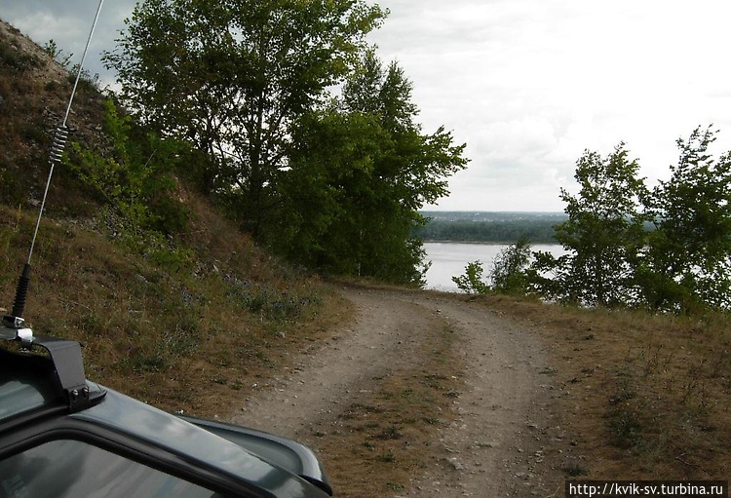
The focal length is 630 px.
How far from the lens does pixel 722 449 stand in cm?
652

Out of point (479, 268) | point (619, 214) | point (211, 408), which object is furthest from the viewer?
point (479, 268)

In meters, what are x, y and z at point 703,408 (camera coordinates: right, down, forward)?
(4.12, 1.95, 7.62)

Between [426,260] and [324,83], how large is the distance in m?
22.3

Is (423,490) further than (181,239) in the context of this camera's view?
No

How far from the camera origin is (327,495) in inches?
113

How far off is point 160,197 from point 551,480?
13261mm

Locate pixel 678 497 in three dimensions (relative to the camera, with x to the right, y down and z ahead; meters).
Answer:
(2.87, 2.28, 5.73)

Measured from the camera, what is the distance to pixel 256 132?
2172 centimetres

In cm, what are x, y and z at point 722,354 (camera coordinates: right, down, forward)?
(618, 182, 1082)

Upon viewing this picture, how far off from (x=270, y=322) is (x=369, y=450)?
5.76 metres

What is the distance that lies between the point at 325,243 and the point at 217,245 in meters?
10.6

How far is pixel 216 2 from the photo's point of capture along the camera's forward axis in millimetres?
20359

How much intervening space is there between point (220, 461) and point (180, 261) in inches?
458

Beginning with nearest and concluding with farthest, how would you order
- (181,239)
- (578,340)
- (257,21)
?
(578,340) < (181,239) < (257,21)

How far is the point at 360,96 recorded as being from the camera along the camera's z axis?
3161cm

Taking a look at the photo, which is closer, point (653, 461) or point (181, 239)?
point (653, 461)

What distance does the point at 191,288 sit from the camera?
41.1 feet

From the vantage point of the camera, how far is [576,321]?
1468 centimetres

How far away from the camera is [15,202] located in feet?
43.4

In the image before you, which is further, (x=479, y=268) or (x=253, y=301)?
(x=479, y=268)

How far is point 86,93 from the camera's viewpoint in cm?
1873

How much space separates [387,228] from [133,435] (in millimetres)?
25938
